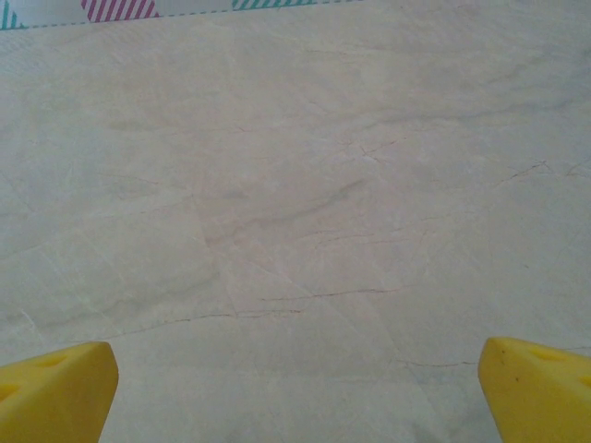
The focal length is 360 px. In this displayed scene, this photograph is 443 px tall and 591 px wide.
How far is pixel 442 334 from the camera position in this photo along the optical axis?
6.01 inches

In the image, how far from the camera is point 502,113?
234mm

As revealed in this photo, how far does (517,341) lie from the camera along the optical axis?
0.09 metres

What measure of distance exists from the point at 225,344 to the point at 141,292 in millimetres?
54

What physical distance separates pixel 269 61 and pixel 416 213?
7.61 inches

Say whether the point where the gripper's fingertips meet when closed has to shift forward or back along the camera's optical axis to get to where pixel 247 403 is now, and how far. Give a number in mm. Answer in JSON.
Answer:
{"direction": "forward", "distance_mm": 52}

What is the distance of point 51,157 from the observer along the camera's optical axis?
25.7cm

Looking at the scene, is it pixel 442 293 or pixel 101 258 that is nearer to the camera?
pixel 442 293

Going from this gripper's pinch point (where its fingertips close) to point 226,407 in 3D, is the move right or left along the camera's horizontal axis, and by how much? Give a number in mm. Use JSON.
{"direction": "left", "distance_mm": 27}

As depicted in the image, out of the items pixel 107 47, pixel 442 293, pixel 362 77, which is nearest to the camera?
pixel 442 293

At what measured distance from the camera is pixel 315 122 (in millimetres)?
249

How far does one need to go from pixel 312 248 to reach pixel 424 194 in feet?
0.23

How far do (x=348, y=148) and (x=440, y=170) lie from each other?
0.06 metres

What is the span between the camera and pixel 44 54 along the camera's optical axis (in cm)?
36.2

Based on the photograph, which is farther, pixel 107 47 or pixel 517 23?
pixel 107 47

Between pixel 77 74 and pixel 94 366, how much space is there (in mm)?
333

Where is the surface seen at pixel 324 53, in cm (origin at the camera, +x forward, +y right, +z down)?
(30.4, 2.8, -14.3)

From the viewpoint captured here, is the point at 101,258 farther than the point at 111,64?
No

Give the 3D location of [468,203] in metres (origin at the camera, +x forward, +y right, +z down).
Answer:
(0.193, 0.095, -0.010)

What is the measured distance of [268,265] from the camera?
0.600 ft

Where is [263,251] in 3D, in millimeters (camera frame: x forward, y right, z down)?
(188, -14, 15)

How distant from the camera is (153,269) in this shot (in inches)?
7.44

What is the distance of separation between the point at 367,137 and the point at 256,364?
0.15 m

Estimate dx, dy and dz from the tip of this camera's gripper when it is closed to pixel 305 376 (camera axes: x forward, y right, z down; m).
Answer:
(0.056, 0.004, 0.028)

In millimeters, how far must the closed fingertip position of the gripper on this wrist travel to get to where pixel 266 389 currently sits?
64

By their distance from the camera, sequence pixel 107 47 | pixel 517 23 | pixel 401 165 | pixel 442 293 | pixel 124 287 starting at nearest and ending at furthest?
pixel 442 293
pixel 124 287
pixel 401 165
pixel 517 23
pixel 107 47

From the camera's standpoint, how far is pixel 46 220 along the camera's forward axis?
21.9cm
